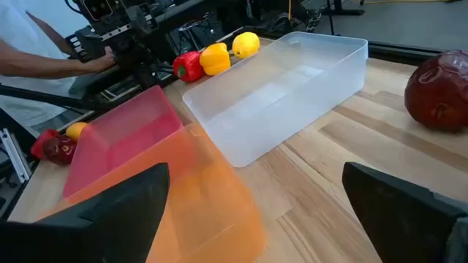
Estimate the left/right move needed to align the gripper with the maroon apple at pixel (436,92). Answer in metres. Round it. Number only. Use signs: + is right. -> 0.18
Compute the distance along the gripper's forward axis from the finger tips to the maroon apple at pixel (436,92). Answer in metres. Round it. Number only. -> 0.13
